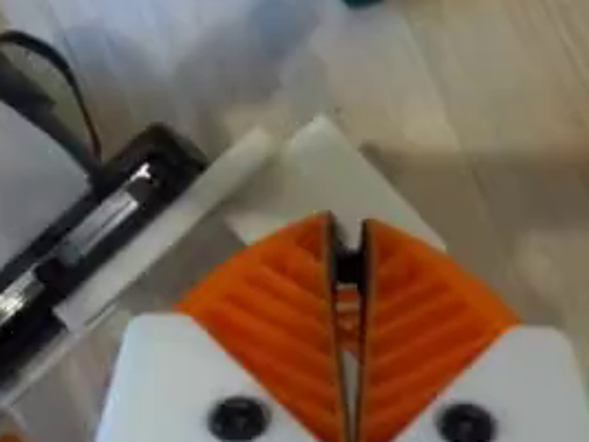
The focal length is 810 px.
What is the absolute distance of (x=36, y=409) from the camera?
0.421 meters

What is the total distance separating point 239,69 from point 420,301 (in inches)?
9.78

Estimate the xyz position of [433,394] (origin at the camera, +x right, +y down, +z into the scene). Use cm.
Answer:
(2.6, 3.2, 14.7)

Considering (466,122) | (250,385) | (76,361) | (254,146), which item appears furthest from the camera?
(76,361)

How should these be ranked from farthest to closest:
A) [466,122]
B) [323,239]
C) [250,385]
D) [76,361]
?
[76,361] → [466,122] → [323,239] → [250,385]

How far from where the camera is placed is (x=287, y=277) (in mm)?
172

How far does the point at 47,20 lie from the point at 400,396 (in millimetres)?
323

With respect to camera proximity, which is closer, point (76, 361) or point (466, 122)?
point (466, 122)

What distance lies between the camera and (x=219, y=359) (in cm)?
15.3

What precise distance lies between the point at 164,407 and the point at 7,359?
4.22 inches

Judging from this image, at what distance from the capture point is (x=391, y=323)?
165 millimetres

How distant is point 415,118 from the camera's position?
38.4 centimetres

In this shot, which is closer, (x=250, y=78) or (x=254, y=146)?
(x=254, y=146)

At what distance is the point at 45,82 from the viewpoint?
408mm

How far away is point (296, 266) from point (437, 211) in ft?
0.733

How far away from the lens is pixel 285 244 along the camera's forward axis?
178 millimetres

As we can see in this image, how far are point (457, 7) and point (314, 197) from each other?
0.200 m

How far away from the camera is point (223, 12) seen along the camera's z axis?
39.3 centimetres

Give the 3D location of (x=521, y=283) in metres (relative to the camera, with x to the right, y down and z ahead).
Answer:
(0.109, 0.030, 0.383)

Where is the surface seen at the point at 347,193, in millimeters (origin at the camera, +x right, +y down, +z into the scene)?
(15, -8, 219)

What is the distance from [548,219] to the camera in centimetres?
37.8

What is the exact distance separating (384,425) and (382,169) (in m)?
0.256

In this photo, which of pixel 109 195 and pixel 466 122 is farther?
pixel 466 122
